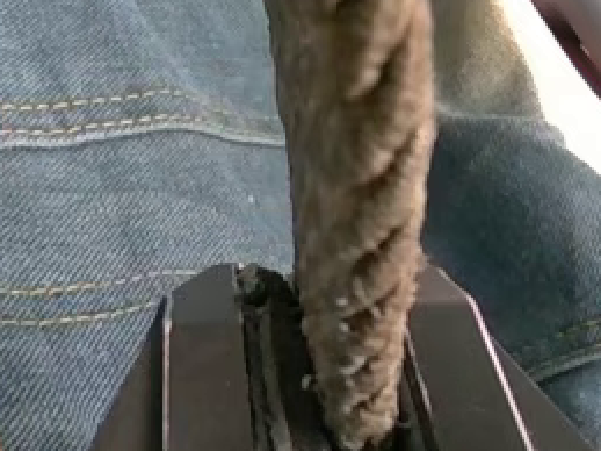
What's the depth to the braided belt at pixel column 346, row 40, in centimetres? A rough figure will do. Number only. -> 6
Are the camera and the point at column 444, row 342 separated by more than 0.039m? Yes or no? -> yes
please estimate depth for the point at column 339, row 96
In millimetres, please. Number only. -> 63
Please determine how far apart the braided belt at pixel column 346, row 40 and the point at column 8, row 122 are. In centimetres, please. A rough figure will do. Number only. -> 13
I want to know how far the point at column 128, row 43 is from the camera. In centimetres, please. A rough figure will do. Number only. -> 22
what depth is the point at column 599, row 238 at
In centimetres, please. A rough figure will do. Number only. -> 25
